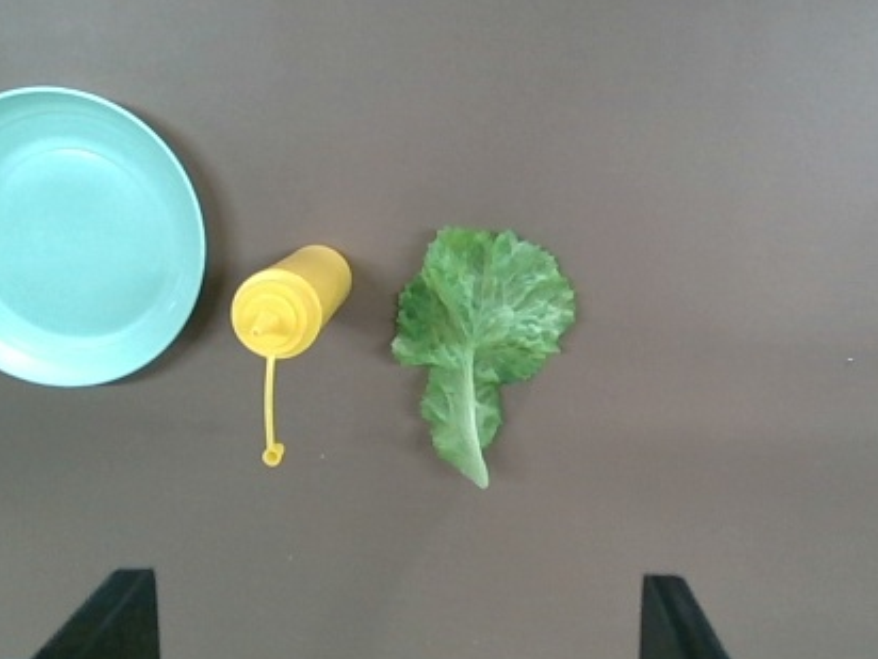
If the frame were rotated by one half-turn, where would the yellow squeeze bottle located at [288, 301] sit relative to the green lettuce leaf, right or left?
=> Right.
Turn the picture a quarter turn clockwise: would the yellow squeeze bottle located at [288, 301] be above or below the green lettuce leaf?
=> Above.
